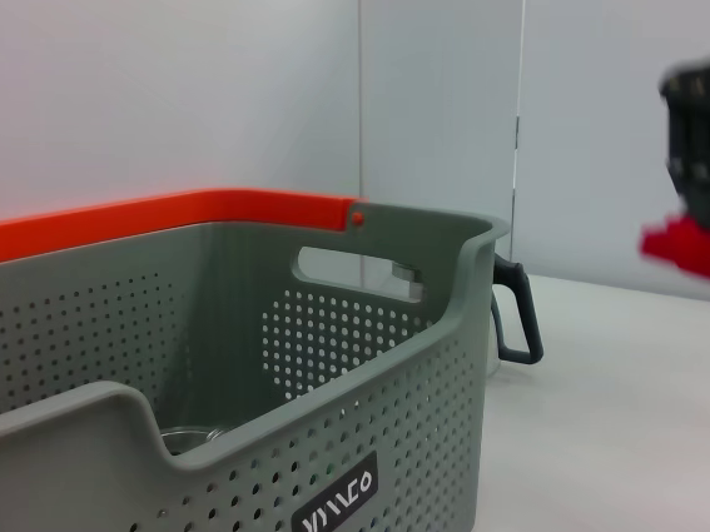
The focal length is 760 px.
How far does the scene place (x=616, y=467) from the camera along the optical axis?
0.543m

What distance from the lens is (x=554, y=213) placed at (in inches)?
39.66

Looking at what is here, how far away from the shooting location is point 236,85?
22.68 inches

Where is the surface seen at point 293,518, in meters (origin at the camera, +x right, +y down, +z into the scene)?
(-0.024, 0.099, 0.301)

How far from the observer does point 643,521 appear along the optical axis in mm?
481

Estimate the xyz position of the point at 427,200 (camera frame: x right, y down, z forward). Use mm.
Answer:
(79, -71, 830)

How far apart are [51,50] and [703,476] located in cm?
50.5

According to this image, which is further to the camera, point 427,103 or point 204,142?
point 427,103

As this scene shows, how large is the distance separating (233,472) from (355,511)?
83mm

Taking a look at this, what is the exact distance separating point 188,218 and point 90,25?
142 mm

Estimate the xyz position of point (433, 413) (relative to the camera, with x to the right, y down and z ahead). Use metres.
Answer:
(0.039, 0.074, 0.384)

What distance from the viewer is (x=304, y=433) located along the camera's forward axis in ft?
0.972

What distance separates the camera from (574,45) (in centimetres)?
95.1

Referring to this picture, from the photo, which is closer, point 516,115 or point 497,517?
point 497,517

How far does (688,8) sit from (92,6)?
0.682 metres

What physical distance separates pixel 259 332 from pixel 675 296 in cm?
58.8

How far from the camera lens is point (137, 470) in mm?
234

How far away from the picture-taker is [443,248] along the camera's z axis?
47.2 centimetres

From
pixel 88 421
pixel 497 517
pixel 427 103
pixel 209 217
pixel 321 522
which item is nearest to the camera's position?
pixel 88 421

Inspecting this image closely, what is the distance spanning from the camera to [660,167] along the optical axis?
3.032 feet

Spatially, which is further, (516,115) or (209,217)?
(516,115)

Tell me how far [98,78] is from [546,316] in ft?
1.827

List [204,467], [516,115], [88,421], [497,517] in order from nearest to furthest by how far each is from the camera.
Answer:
[88,421]
[204,467]
[497,517]
[516,115]
